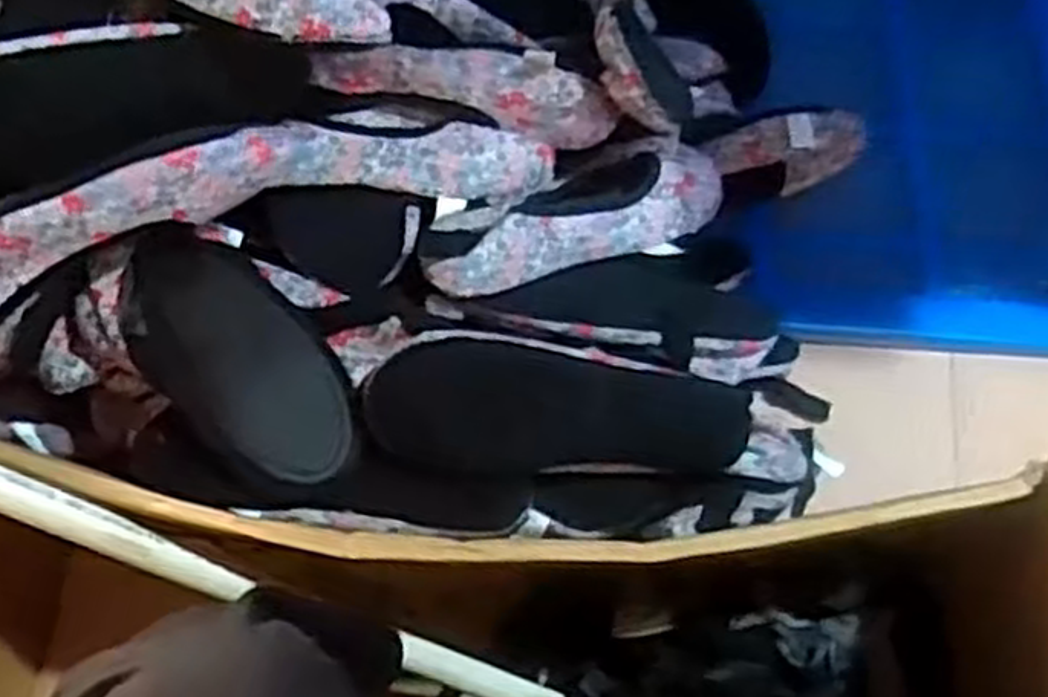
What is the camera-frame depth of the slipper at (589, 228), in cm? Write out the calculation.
Edges: (425, 277), (720, 173)
True span across the view ≈ 23.4 cm
Apparent span = √((720 - 425)² + (277 - 173)²) = 313 px
Focal length ≈ 1130 px
Depth = focal length · true span / apparent span = 1130 · 23.4 / 313 = 84.5 cm
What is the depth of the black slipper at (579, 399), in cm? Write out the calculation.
Edges: (360, 399), (753, 419)
True span across the view ≈ 26.8 cm
Apparent span = √((753 - 360)² + (419 - 399)²) = 394 px
Depth = focal length · true span / apparent span = 1130 · 26.8 / 394 = 76.9 cm
